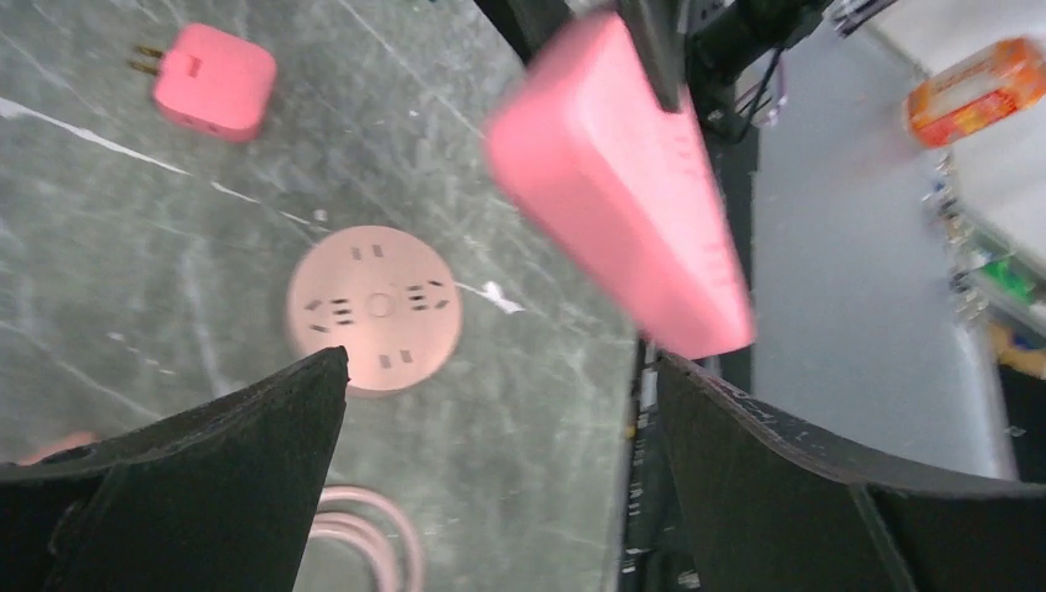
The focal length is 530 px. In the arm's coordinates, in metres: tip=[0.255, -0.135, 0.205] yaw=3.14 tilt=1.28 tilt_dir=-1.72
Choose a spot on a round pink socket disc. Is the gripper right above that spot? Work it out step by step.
Round pink socket disc: pixel (371, 296)
Spot straight below the gripper: (366, 432)
Gap right in the picture ≈ -0.011 m
Gap up in the picture ≈ 0.074 m
Picture right, in the arm's axes = (cos(yaw), sin(yaw)) = (cos(3.14), sin(3.14)) = (-1.000, 0.002)
Picture up, in the arm's axes = (-sin(yaw), cos(yaw)) = (-0.002, -1.000)
Move = gap right × picture right + gap up × picture up = -0.011 × (-1.000, 0.002) + 0.074 × (-0.002, -1.000) = (0.011, -0.074) m
Target = tip + move = (0.255, -0.135) + (0.011, -0.074) = (0.266, -0.209) m
Distance to move = √(0.011² + (-0.074)²) = 0.075 m
Lined up (within 0.02 m)? 0.075 ≥ 0.02, so no
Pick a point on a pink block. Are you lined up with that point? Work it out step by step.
Pink block: pixel (212, 89)
Spot straight below the gripper: (366, 432)
Gap right in the picture ≈ -0.116 m
Gap up in the picture ≈ 0.191 m
Picture right, in the arm's axes = (cos(yaw), sin(yaw)) = (cos(3.14), sin(3.14)) = (-1.000, 0.002)
Picture up, in the arm's axes = (-sin(yaw), cos(yaw)) = (-0.002, -1.000)
Move = gap right × picture right + gap up × picture up = -0.116 × (-1.000, 0.002) + 0.191 × (-0.002, -1.000) = (0.116, -0.191) m
Target = tip + move = (0.255, -0.135) + (0.116, -0.191) = (0.371, -0.326) m
Distance to move = √(0.116² + (-0.191)²) = 0.223 m
Lined up (within 0.02 m)? 0.223 ≥ 0.02, so no
